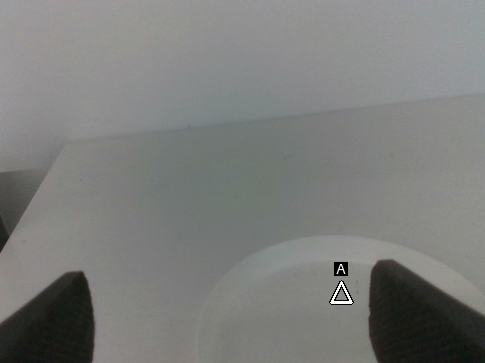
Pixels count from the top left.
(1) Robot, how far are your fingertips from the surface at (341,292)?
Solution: I'd put it at 23.3 centimetres.
